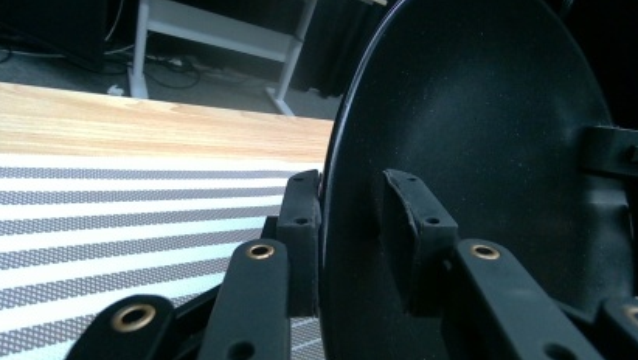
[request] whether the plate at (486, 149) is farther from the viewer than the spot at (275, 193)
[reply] No
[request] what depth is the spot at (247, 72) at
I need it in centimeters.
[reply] 207.2 cm
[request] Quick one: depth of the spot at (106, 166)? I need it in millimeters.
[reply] 243 mm
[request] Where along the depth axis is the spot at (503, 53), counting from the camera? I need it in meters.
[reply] 0.166 m
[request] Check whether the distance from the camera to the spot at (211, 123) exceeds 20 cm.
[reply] Yes
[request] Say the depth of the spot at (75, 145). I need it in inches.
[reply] 9.7 in
